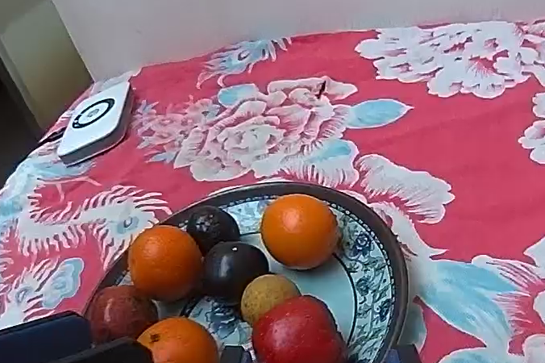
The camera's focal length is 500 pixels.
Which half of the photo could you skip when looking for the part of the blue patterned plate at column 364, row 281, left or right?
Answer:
left
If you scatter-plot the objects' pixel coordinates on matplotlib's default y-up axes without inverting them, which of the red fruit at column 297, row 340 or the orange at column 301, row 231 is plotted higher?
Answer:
the red fruit
